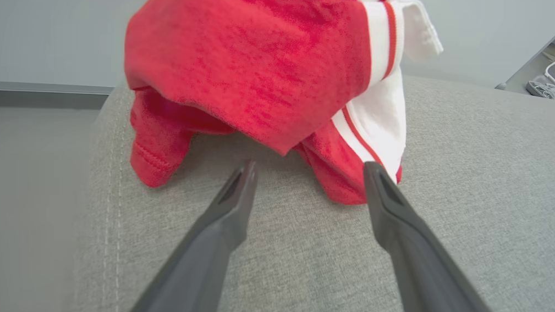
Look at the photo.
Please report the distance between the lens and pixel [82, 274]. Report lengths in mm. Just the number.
160
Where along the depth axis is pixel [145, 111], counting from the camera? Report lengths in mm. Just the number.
149
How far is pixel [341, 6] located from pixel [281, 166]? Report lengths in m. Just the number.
0.103
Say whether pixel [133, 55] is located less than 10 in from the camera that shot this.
Yes
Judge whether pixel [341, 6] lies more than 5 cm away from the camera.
Yes
